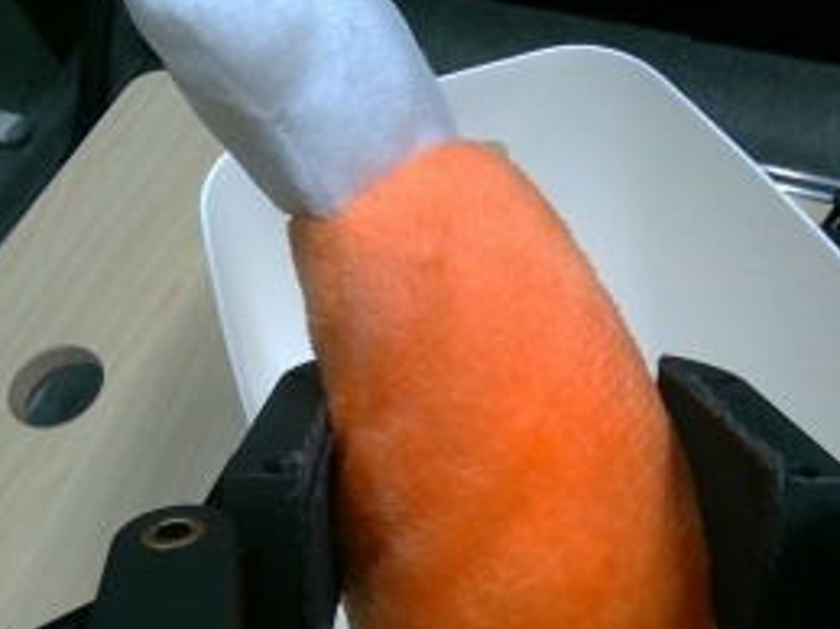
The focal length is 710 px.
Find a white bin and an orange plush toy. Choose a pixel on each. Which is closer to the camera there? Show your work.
White bin: pixel (760, 283), depth ≈ 26.1 cm
Orange plush toy: pixel (520, 465), depth ≈ 8.1 cm
Compare the depths: 8.1 < 26.1
Answer: orange plush toy
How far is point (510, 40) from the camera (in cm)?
141.6
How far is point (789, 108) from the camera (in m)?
1.333
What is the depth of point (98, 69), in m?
1.120
